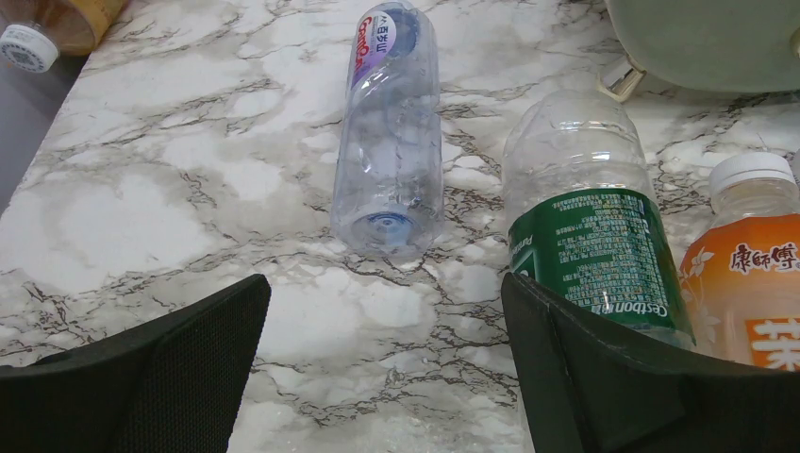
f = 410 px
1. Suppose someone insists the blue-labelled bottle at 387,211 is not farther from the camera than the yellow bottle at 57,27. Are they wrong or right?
Right
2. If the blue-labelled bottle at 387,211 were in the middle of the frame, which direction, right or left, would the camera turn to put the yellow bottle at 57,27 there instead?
Left
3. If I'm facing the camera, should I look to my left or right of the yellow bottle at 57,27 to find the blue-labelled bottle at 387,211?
Left
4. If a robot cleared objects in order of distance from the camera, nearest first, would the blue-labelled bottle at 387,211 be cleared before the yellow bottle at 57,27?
Yes
